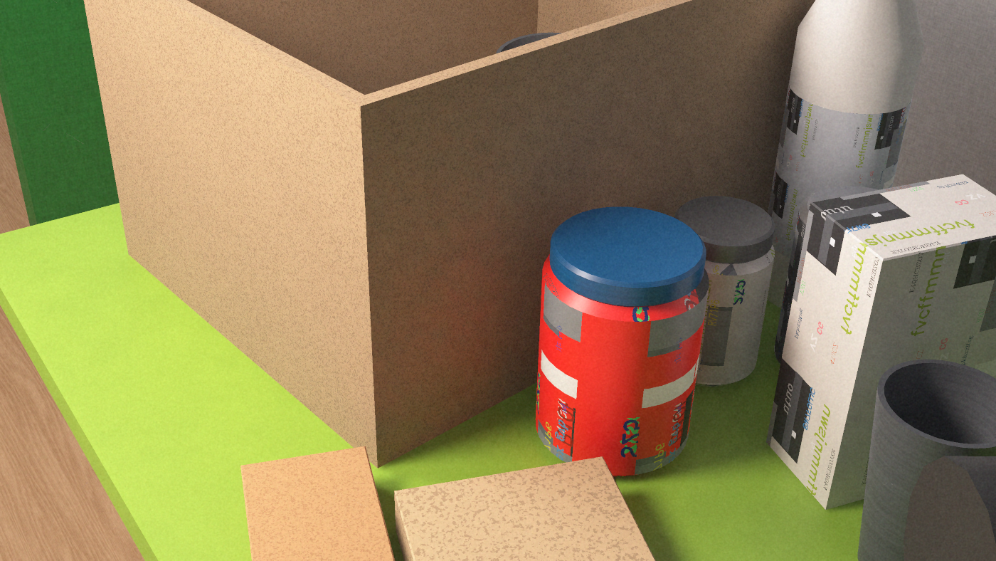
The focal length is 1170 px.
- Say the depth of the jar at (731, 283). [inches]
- 26.7 inches
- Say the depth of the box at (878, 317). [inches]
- 22.4 inches
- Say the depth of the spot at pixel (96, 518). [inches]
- 76.6 inches
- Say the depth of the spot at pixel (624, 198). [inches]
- 27.9 inches
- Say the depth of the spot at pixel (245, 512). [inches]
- 24.7 inches
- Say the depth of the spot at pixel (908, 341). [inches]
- 23.1 inches
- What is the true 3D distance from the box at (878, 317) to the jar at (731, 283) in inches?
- 4.8 inches
